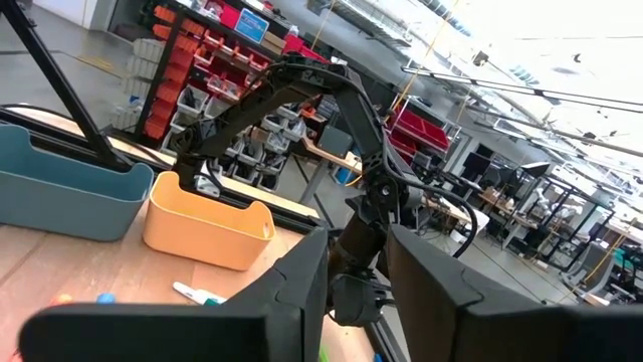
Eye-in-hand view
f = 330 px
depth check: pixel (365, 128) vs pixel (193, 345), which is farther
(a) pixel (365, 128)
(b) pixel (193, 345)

a

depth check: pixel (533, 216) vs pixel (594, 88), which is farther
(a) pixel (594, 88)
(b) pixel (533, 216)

b

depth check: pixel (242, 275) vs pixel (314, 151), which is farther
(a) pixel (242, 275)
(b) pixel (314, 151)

b

